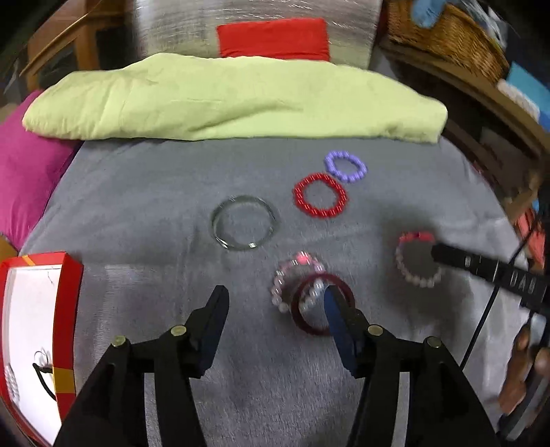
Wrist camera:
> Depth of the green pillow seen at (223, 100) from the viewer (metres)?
0.251
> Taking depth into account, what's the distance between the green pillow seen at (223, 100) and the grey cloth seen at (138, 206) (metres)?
0.187
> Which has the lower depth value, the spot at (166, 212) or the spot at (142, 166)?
spot at (166, 212)
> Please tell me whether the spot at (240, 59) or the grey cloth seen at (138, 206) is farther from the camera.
spot at (240, 59)
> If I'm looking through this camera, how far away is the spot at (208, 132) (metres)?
0.281
